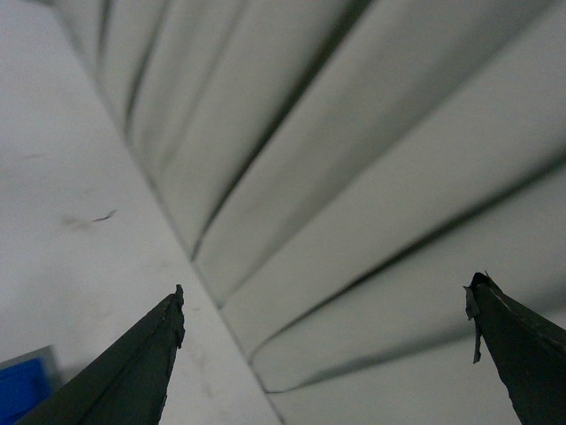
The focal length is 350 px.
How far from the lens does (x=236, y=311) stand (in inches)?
16.85

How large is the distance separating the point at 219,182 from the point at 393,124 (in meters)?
0.215

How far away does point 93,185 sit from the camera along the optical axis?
20.30 inches

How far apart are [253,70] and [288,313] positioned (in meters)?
0.229

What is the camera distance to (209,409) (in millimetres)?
424

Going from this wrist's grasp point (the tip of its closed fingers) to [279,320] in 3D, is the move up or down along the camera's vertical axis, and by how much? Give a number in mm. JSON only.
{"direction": "down", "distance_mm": 86}

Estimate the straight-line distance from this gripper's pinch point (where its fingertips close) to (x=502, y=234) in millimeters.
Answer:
151

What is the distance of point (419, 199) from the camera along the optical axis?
22.2 centimetres

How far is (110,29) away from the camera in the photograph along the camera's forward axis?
47.8cm

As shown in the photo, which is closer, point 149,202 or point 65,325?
point 65,325

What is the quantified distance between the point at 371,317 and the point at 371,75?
17.8cm

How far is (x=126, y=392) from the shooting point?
71mm

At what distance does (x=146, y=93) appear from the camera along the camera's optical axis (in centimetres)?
45.4

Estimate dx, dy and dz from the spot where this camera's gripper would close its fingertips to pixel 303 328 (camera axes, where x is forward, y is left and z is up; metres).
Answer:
(0.238, -0.012, -0.085)

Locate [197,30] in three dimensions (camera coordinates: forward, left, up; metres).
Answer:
(0.337, 0.083, 0.180)

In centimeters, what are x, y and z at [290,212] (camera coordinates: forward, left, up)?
(32.2, -0.7, 0.4)

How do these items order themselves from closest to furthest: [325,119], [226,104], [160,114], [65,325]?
[325,119]
[226,104]
[65,325]
[160,114]

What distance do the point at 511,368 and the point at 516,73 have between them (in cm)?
14.6

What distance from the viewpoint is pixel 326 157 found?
277 mm

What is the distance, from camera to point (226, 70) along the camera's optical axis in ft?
1.067

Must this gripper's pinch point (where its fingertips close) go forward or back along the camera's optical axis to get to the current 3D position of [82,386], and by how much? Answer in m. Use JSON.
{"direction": "back", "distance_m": 0.034}

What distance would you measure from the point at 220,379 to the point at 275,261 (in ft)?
0.709

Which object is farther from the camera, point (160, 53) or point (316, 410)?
point (160, 53)

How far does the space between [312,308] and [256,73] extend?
214 mm

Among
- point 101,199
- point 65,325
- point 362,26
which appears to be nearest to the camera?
point 362,26

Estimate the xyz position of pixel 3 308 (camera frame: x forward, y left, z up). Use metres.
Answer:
(0.369, 0.296, -0.097)

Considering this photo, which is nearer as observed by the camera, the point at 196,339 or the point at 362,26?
the point at 362,26
